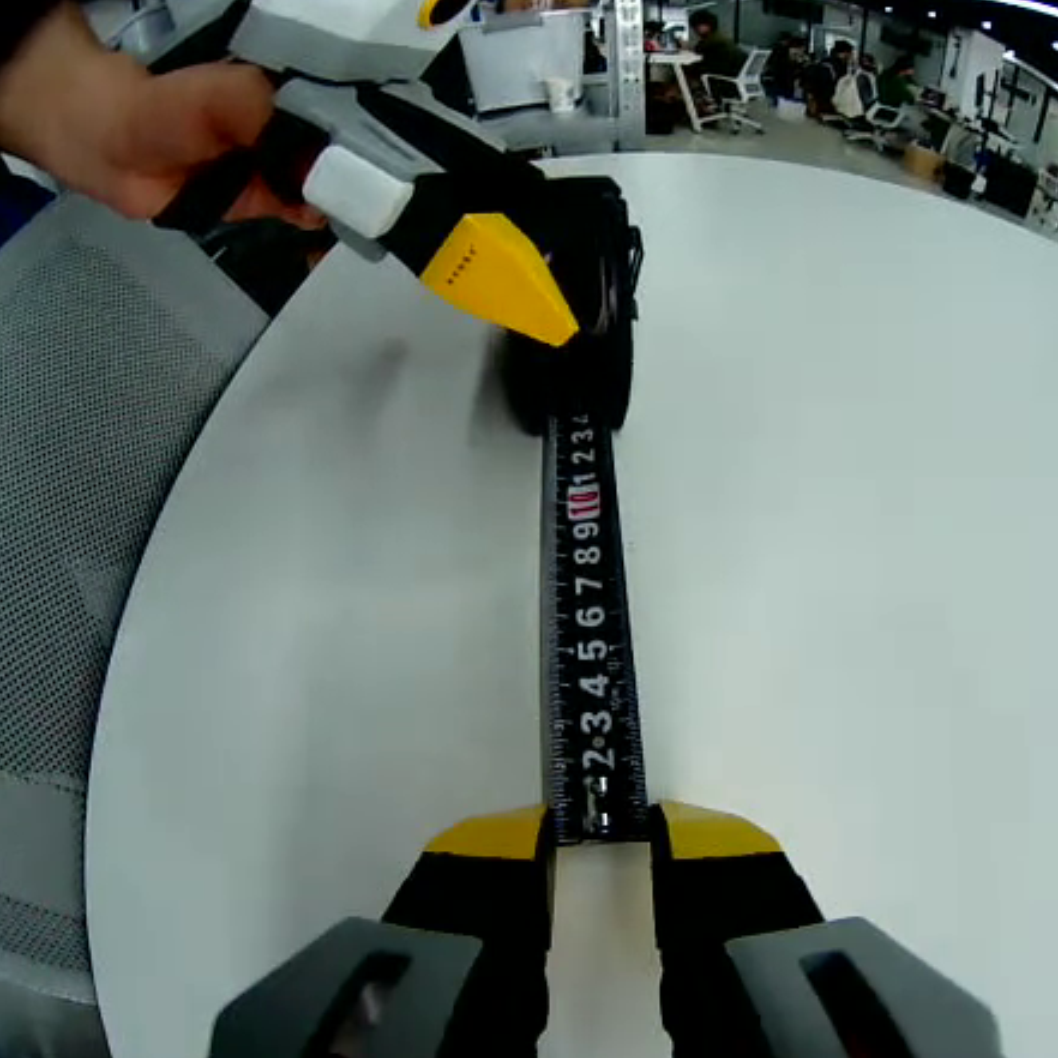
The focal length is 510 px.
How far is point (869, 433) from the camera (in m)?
0.187
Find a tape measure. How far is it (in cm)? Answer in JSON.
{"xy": [598, 792], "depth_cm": 11.4}
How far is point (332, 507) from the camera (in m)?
0.185
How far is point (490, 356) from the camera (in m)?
0.223
